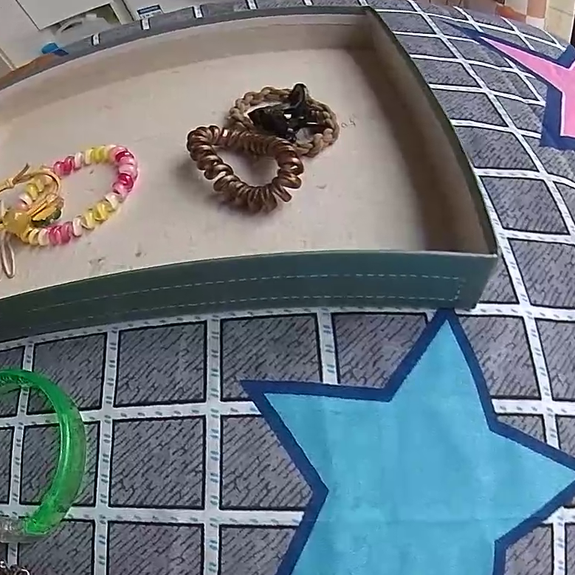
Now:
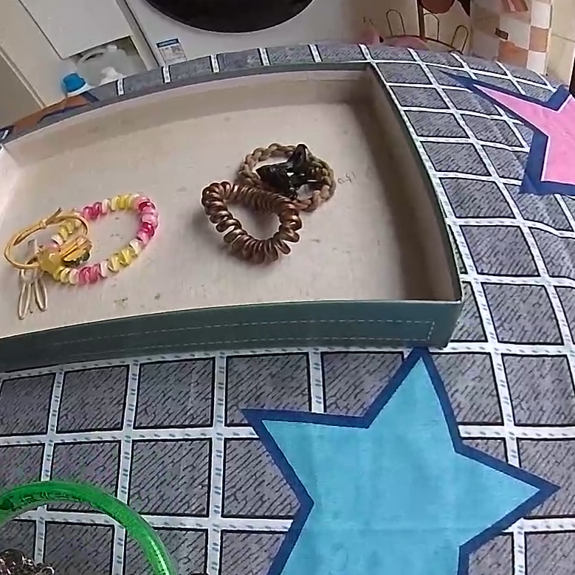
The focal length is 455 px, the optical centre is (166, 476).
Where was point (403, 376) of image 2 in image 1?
[428, 340]
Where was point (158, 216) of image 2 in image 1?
[137, 167]
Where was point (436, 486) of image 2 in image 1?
[469, 469]
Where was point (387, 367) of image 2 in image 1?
[409, 330]
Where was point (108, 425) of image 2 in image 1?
[86, 404]
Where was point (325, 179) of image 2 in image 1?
[328, 122]
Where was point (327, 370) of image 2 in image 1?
[339, 333]
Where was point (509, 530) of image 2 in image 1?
[549, 521]
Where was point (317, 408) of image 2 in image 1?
[330, 379]
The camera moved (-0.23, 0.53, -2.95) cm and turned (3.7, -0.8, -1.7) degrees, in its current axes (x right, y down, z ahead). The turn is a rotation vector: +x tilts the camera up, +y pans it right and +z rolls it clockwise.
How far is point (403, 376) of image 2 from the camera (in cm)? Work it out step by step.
Same point in image 1: (428, 340)
Lens distortion: too large to triangulate
Estimated depth ≈ 17.0 cm
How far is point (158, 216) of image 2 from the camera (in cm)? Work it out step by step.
Same point in image 1: (137, 167)
Lens distortion: too large to triangulate
Estimated depth ≈ 23.0 cm
